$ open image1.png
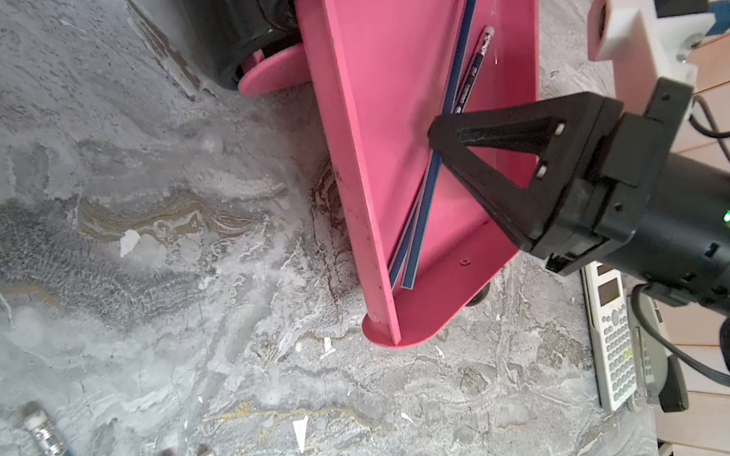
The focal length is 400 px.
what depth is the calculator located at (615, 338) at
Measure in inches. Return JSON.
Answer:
{"value_in": 17.9}
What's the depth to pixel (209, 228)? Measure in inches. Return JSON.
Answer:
{"value_in": 8.5}
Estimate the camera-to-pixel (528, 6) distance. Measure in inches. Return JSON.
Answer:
{"value_in": 10.2}
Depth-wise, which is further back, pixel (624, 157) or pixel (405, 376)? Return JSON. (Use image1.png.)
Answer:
{"value": "pixel (405, 376)"}
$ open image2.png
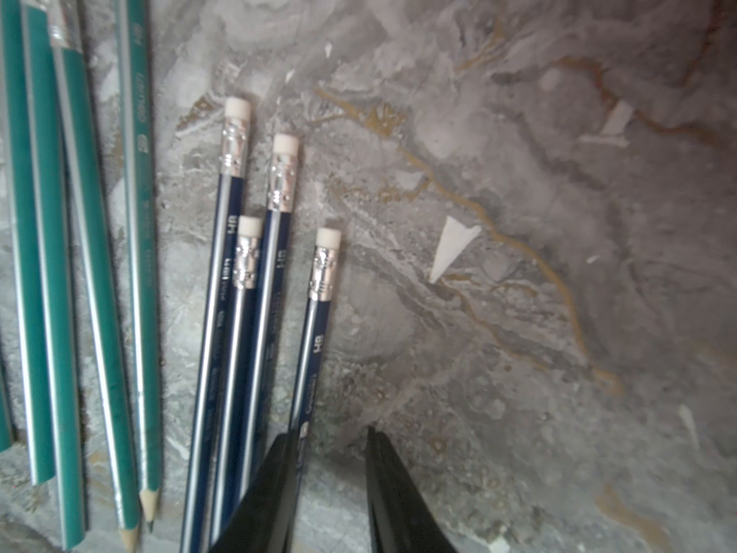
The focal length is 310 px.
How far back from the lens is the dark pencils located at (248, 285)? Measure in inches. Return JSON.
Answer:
{"value_in": 3.5}
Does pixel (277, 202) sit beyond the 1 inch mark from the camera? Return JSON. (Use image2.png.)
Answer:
{"value": true}
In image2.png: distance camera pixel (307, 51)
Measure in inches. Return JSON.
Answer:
{"value_in": 3.3}
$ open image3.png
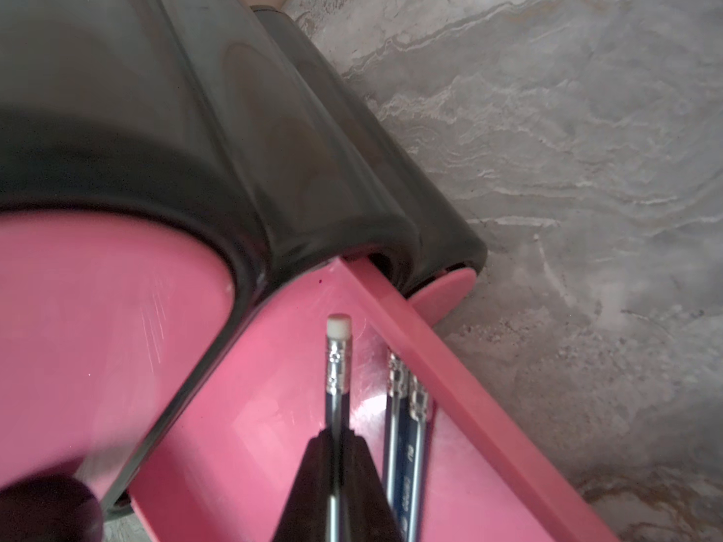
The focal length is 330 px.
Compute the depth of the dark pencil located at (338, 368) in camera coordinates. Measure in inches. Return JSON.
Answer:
{"value_in": 3.5}
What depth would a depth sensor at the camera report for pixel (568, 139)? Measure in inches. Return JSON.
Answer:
{"value_in": 5.7}
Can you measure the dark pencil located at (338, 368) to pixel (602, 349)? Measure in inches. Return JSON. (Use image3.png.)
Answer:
{"value_in": 4.4}
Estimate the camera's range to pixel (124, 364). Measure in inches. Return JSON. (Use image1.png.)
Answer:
{"value_in": 7.1}
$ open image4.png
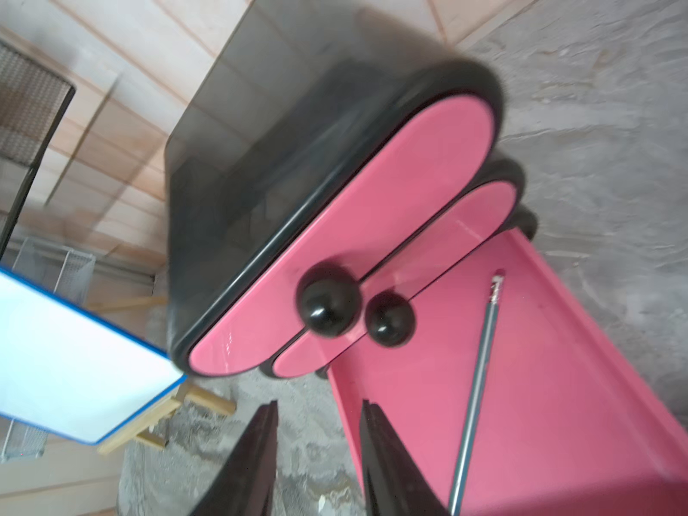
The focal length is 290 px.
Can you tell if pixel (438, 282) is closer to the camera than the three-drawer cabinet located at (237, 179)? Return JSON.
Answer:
{"value": false}
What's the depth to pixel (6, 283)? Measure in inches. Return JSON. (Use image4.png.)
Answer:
{"value_in": 8.9}
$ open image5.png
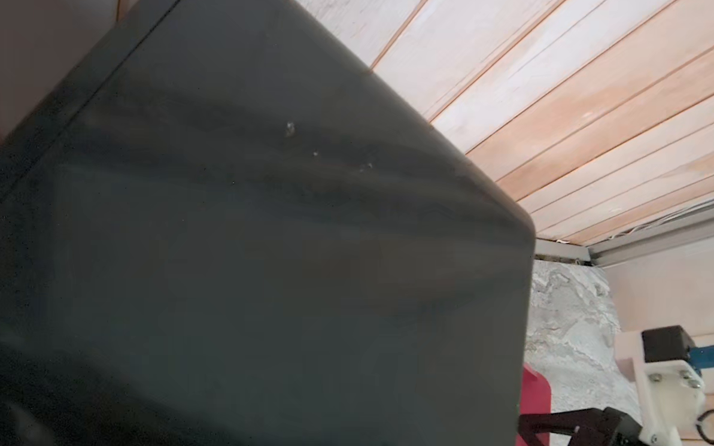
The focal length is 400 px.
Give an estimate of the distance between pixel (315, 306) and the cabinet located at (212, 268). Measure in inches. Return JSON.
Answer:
{"value_in": 1.4}
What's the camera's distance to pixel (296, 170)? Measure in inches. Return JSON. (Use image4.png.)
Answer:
{"value_in": 4.9}
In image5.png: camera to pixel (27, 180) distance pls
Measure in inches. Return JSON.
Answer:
{"value_in": 3.7}
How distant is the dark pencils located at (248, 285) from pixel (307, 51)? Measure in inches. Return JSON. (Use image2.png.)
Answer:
{"value_in": 2.5}
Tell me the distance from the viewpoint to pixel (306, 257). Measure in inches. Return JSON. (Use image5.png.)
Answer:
{"value_in": 5.3}
